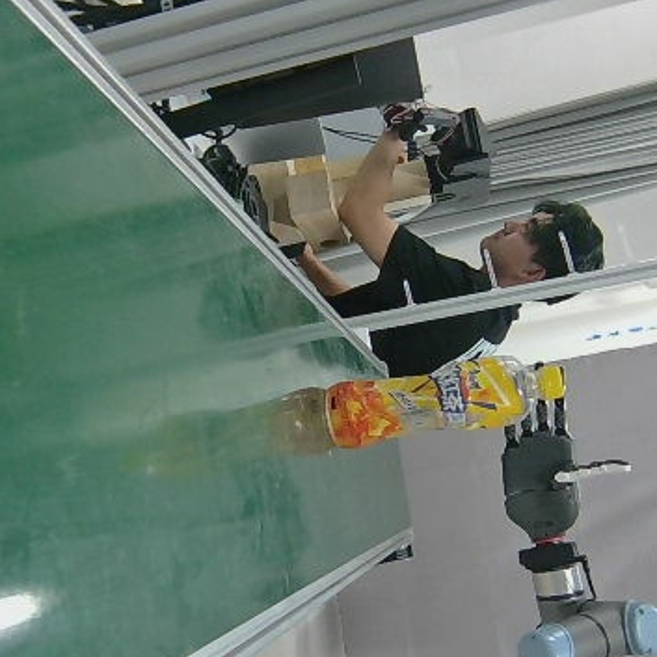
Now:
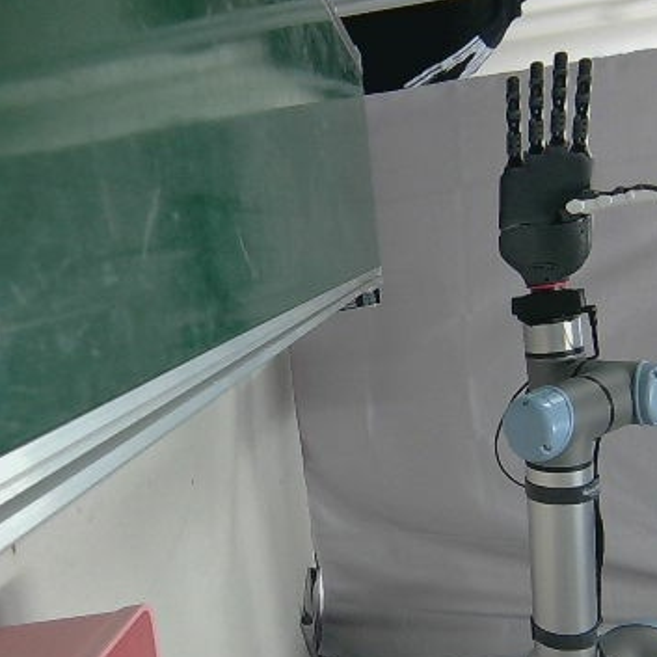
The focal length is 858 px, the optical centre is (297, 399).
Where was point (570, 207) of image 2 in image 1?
[558, 477]
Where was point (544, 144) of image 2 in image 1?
[533, 429]
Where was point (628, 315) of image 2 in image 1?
[629, 562]
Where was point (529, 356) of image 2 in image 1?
[539, 599]
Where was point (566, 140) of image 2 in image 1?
[550, 427]
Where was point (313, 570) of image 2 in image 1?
out of view
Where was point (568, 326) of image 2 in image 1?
[568, 573]
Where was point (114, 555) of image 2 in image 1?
out of view
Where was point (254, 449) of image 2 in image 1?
out of view
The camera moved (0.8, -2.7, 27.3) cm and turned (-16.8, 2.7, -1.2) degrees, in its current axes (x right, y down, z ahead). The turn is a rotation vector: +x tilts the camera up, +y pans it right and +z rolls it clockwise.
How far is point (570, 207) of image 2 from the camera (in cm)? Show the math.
Match in image 1: (558, 477)
Lens distortion: small
With the camera's turn undone = (558, 477) rotated by (16.8, -2.7, 1.2) degrees = (519, 229)
Shift in x = 519 - 570 = -51 px
Pixels from centre = 519 - 297 = 222 px
Depth = (focal length * move right - pixels from centre * move ahead) / shift = (858 * 0.8 - 222 * 27.3) / (-51) = (686.4 - 6060.6) / (-51) = -5374.2 / (-51) = 105.4 cm
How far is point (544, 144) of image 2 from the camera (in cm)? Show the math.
Match in image 1: (533, 429)
Lens distortion: small
With the camera's turn undone = (533, 429) rotated by (16.8, -2.7, 1.2) degrees = (499, 178)
Shift in x = 499 - 544 = -45 px
Pixels from centre = 499 - 297 = 202 px
Depth = (focal length * move right - pixels from centre * move ahead) / shift = (858 * 0.8 - 202 * 27.3) / (-45) = (686.4 - 5514.6) / (-45) = -4828.2 / (-45) = 107.3 cm
